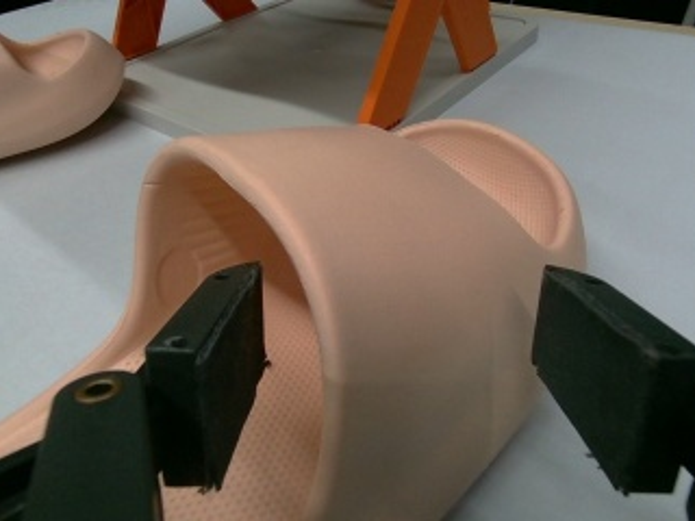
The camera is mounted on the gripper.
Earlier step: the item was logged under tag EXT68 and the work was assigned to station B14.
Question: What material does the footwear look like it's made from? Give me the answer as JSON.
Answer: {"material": "soft foam or rubber"}

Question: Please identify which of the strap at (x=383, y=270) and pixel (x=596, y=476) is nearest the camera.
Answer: The strap at (x=383, y=270).

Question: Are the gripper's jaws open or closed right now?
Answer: They are open.

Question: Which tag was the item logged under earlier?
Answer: The item was logged under tag EXT68.

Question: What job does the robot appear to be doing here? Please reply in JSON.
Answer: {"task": "picking up or moving a slide sandal"}

